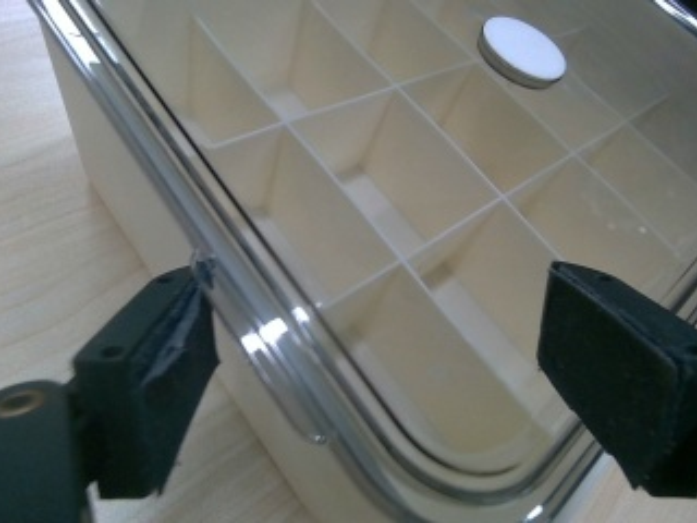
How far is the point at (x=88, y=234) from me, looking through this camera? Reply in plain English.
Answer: Estimated at 16.9 centimetres.
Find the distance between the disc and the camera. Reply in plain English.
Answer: I'd estimate 18.1 centimetres.
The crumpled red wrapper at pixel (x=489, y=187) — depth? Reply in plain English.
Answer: I can't find the crumpled red wrapper in this picture.
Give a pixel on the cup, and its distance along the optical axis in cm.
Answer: I can't find the cup in this picture.
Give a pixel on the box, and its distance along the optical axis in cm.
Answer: (x=393, y=164), 21.2 centimetres
